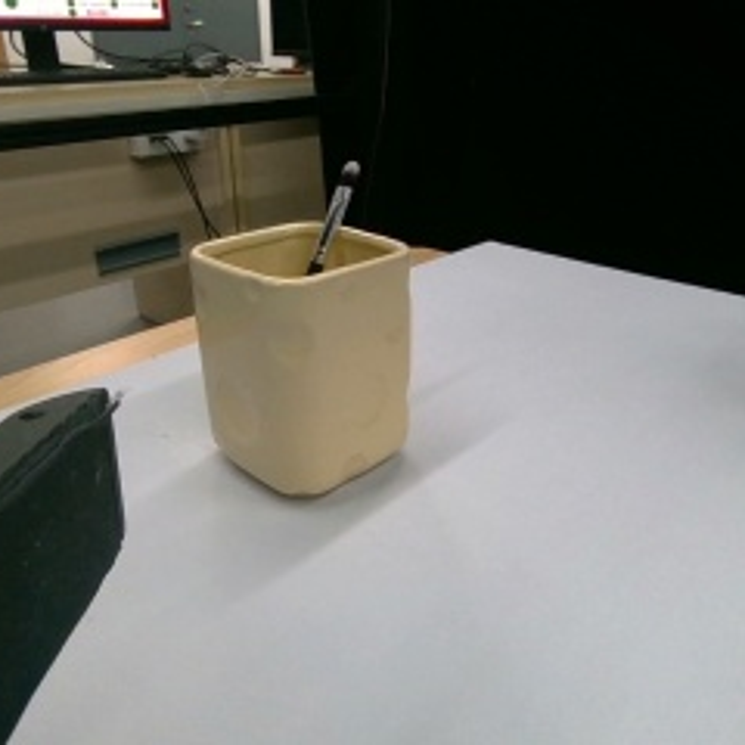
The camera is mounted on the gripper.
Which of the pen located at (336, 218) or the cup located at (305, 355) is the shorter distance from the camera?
The cup.
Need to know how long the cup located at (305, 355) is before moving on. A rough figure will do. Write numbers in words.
Fourteen centimetres.
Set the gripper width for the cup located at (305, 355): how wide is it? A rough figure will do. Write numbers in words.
Ten centimetres.
